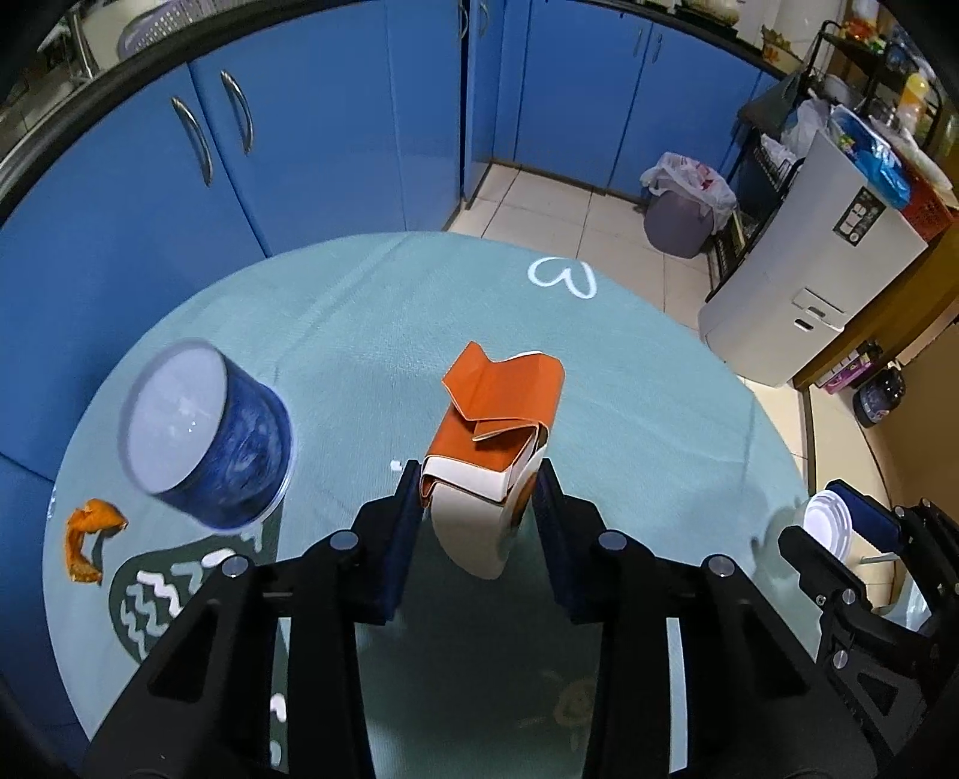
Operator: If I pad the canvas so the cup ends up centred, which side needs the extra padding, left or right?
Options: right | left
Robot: left
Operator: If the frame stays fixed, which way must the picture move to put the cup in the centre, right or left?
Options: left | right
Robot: right
